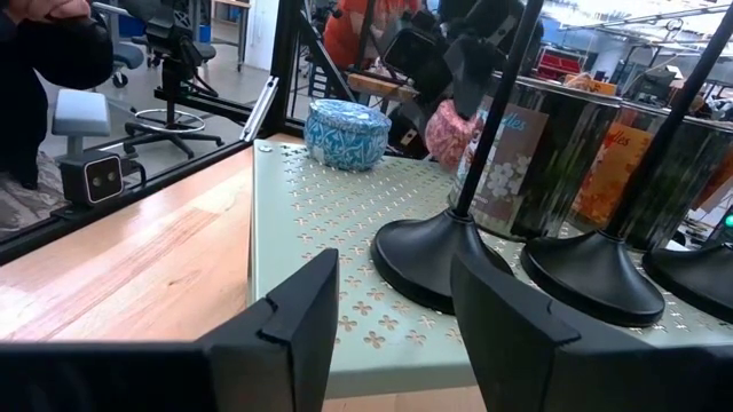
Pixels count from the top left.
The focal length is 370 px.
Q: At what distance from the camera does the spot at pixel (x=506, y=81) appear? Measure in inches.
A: 7.5 inches
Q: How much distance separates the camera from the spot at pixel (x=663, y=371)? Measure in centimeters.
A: 3.9 centimeters
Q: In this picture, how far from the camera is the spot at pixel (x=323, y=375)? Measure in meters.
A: 0.086 meters
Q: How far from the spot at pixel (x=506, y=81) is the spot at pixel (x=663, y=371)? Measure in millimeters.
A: 176 millimeters
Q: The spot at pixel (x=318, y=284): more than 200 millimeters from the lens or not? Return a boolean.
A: false
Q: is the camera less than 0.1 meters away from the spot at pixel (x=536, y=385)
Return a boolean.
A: true
